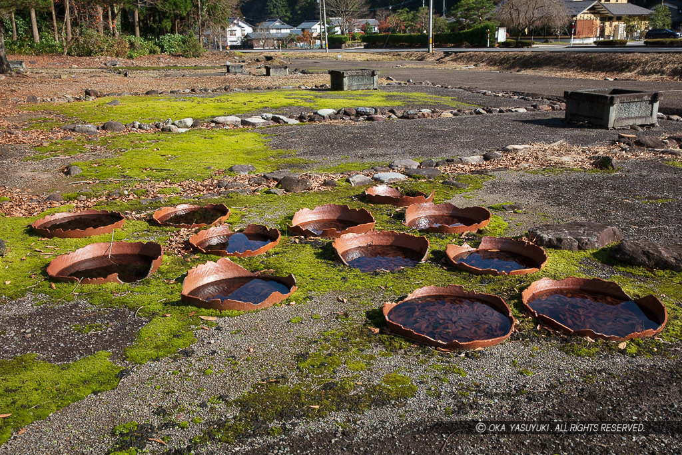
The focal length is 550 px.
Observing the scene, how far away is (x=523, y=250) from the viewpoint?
5.40 meters

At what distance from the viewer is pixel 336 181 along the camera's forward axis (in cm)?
820

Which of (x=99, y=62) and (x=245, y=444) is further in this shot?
(x=99, y=62)

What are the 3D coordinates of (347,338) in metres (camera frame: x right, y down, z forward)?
(0.05, 0.80, 3.97)

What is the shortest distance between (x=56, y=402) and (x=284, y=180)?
498 cm

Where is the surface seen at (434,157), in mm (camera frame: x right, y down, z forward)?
(1662, -1242, 9758)

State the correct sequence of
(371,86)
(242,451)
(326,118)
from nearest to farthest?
(242,451) < (326,118) < (371,86)

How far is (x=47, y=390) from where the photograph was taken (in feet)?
11.0

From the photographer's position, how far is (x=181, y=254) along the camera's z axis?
5535 mm

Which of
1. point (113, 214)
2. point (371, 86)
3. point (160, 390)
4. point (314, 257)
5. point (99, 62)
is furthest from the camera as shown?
point (99, 62)

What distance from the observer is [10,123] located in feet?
42.4

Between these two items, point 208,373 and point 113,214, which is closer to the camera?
point 208,373

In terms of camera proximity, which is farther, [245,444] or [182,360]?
[182,360]

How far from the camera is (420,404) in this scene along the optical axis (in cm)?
322

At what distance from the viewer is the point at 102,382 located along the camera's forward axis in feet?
11.3

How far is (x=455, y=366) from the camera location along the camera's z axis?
3572mm

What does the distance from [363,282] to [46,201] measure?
4790 mm

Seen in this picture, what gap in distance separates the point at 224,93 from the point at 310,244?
1543 centimetres

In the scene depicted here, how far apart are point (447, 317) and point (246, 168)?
17.9ft

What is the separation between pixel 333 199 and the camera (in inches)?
290

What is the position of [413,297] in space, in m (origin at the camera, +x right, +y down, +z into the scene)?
(0.59, 0.57, 4.47)

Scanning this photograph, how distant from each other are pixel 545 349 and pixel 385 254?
6.98ft

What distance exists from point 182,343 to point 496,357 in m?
2.18
